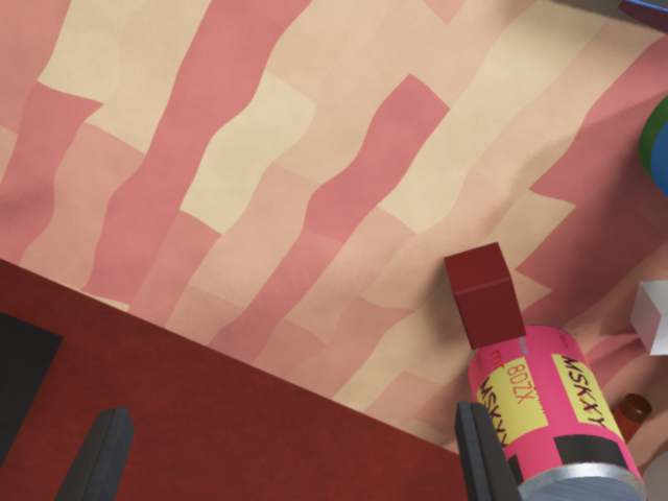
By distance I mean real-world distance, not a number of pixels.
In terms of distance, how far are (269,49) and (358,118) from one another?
55mm

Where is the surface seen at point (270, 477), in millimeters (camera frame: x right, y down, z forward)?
(-185, 666, 1880)

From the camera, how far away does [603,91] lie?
0.32 meters

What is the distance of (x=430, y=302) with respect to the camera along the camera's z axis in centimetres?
39.3

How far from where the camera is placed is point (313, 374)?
0.43 metres

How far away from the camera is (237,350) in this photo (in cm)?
41.4

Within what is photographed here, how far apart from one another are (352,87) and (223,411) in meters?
1.52

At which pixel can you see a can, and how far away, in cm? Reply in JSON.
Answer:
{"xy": [553, 420], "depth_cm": 33.9}

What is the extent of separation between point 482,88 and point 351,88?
64mm

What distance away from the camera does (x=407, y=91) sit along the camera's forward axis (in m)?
0.32

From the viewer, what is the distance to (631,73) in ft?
1.02

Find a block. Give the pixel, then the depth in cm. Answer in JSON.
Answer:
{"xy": [484, 295], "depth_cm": 34.5}

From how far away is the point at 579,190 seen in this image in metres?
0.35

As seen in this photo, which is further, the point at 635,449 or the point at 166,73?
the point at 635,449

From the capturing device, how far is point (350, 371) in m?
0.43

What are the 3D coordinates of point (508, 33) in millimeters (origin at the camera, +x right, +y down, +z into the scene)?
(82, -101, 299)

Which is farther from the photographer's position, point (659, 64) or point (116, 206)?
point (116, 206)

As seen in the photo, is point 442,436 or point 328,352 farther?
point 442,436

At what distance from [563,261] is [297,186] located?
162 mm
